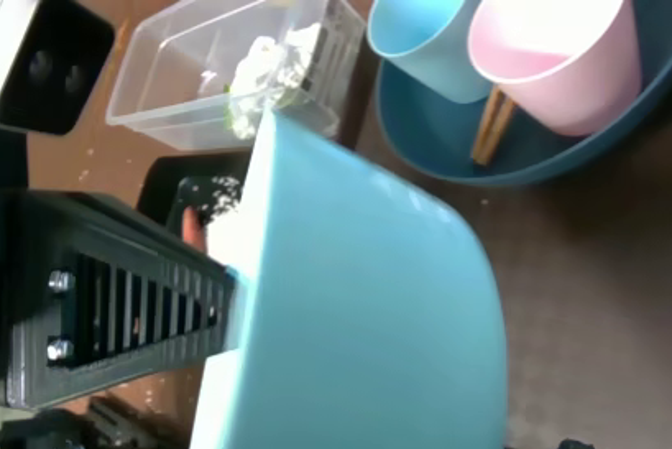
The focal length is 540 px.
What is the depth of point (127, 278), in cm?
16.5
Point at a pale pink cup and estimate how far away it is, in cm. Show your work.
Position in the image: (554, 50)
Edges: (475, 68), (639, 68)
Span in pixels = 639 - 475 = 164 px
Actual span ≈ 8.7 cm
Distance from the camera = focal length × actual span / span in pixels = 540 × 8.7 / 164 = 28.6 cm
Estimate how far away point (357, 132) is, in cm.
46.0
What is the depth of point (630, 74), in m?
0.280
